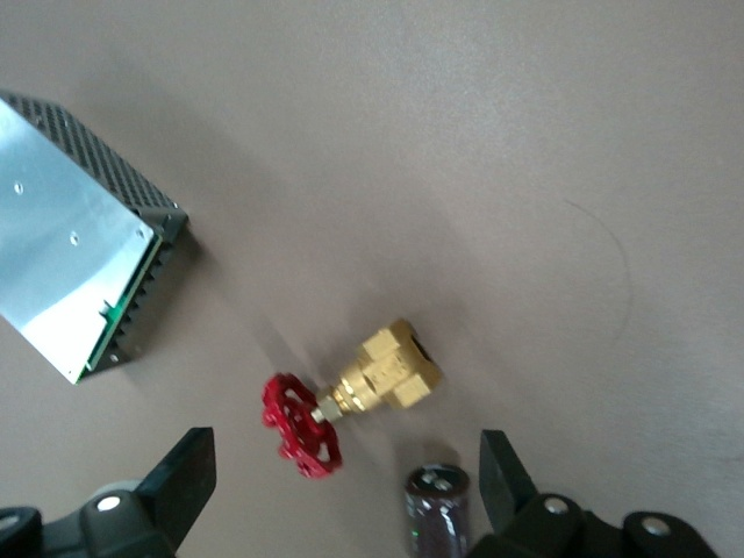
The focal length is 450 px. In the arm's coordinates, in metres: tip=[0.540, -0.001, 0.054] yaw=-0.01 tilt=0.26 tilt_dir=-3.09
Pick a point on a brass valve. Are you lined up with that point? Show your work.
Brass valve: at (355, 401)
Spot straight below the gripper: (374, 415)
Error right in the image ≈ -0.008 m
Error up in the image ≈ 0.007 m
Image right, in the arm's axes = (cos(yaw), sin(yaw)) = (cos(-0.01), sin(-0.01)) = (1.000, -0.010)
Image up, in the arm's axes = (-sin(yaw), cos(yaw)) = (0.010, 1.000)
Move = error right · image right + error up · image up = -0.008 · (1.000, -0.010) + 0.007 · (0.010, 1.000) = (-0.008, 0.007) m
New position = tip + move = (0.540, -0.001) + (-0.008, 0.007) = (0.532, 0.006) m
Length of the move = √((-0.008)² + 0.007²) = 0.011 m
Lined up (within 0.02 m)? 0.011 < 0.02, so yes
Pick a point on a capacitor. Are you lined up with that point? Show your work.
Capacitor: at (436, 512)
Spot straight below the gripper: (374, 415)
Error right in the image ≈ 0.027 m
Error up in the image ≈ -0.041 m
Image right, in the arm's axes = (cos(yaw), sin(yaw)) = (cos(-0.01), sin(-0.01)) = (1.000, -0.010)
Image up, in the arm's axes = (-sin(yaw), cos(yaw)) = (0.010, 1.000)
Move = error right · image right + error up · image up = 0.027 · (1.000, -0.010) + (-0.041) · (0.010, 1.000) = (0.027, -0.041) m
New position = tip + move = (0.540, -0.001) + (0.027, -0.041) = (0.567, -0.042) m
Length of the move = √(0.027² + (-0.041)²) = 0.049 m
Lined up (within 0.02 m)? 0.049 ≥ 0.02, so no
